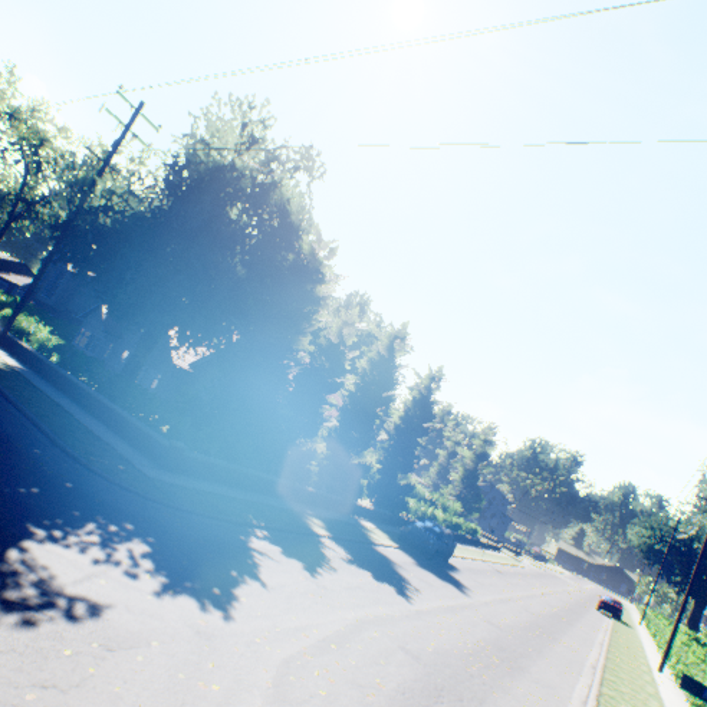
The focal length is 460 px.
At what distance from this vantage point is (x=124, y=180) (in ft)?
58.4

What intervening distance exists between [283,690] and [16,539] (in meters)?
4.29

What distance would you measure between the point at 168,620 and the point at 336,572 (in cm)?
717

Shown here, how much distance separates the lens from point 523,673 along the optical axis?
11.7 m

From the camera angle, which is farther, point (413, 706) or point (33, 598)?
point (413, 706)

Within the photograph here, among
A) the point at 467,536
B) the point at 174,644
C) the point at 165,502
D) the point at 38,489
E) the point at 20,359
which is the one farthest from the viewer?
the point at 467,536

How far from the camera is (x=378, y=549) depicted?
19.0 m

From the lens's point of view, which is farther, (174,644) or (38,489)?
(38,489)

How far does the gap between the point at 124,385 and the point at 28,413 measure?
4973 millimetres

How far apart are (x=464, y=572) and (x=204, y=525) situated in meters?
18.3

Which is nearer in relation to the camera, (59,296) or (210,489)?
(210,489)

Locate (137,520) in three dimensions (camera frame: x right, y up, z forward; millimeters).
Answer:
(-4434, -3447, 9096)

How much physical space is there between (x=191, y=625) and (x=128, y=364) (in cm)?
1836

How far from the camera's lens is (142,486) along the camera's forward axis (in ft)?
37.1

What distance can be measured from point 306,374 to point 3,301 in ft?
99.3

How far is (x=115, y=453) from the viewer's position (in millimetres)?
13211

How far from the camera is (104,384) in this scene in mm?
18523

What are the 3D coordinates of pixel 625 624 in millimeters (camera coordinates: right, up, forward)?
(23796, -23818, 39769)

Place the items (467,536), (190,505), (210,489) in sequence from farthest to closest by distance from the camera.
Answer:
1. (467,536)
2. (210,489)
3. (190,505)

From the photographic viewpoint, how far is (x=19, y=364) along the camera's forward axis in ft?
67.4

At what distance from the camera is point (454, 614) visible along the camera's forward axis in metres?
14.3

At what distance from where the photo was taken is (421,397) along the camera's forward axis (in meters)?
30.1

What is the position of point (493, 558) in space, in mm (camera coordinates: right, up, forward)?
(12661, -18675, 41137)
